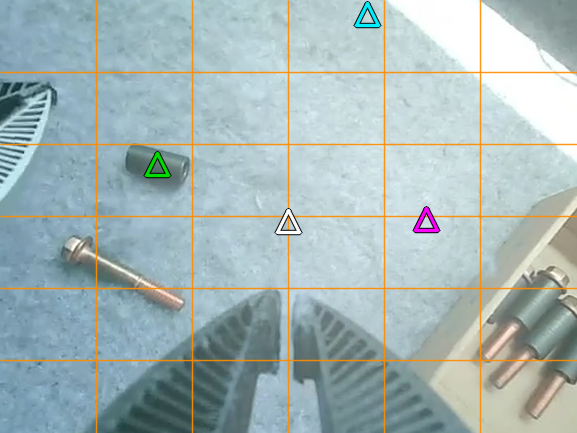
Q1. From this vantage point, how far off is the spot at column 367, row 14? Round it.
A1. about 36 cm

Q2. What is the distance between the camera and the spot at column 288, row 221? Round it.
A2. about 33 cm

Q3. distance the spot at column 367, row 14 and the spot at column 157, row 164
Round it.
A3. about 18 cm

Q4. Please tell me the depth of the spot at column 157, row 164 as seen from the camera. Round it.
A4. about 32 cm

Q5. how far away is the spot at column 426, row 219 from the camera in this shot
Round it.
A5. about 33 cm

